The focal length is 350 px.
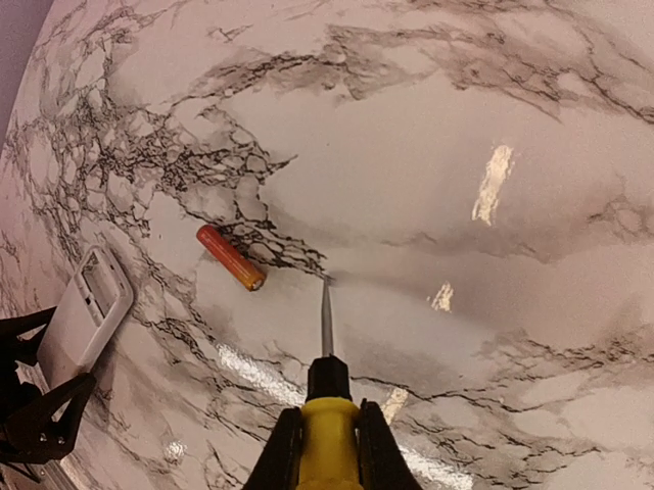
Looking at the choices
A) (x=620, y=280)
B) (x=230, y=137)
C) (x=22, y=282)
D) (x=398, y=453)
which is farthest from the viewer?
(x=22, y=282)

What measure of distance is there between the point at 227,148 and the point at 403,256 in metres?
0.107

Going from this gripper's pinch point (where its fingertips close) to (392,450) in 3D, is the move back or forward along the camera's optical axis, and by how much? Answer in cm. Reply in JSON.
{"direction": "back", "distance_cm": 2.6}

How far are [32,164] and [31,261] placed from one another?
0.110m

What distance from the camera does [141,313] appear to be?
0.208m

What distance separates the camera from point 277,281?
0.543 ft

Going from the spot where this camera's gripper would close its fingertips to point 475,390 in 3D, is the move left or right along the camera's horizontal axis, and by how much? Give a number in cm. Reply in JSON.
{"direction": "right", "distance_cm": 6.2}

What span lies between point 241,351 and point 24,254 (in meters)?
0.329

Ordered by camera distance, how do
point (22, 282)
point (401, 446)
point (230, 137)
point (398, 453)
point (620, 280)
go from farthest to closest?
1. point (22, 282)
2. point (230, 137)
3. point (401, 446)
4. point (620, 280)
5. point (398, 453)

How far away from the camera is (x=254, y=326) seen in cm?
17.1

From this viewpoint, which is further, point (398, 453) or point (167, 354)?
point (167, 354)

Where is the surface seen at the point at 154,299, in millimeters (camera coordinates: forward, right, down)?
(202, -102, 36)

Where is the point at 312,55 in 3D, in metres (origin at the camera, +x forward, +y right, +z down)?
(0.159, -0.004, -0.093)

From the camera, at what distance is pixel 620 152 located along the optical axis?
10.3cm

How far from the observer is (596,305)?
108 millimetres

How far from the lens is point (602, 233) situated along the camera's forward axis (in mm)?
108

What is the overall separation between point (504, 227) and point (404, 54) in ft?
0.286

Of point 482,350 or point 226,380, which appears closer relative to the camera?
point 482,350

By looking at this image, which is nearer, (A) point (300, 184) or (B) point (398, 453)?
(B) point (398, 453)

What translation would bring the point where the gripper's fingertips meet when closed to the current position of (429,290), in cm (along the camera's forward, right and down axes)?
(4.3, 4.2, -3.2)

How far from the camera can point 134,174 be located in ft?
0.695

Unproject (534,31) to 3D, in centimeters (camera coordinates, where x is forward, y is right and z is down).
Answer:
(11.6, 9.5, -9.3)

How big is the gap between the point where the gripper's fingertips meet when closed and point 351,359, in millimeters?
58

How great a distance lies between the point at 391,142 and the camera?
0.471 ft

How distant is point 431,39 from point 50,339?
0.323 m

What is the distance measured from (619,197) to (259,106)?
0.173 meters

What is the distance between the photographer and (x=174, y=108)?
0.647 ft
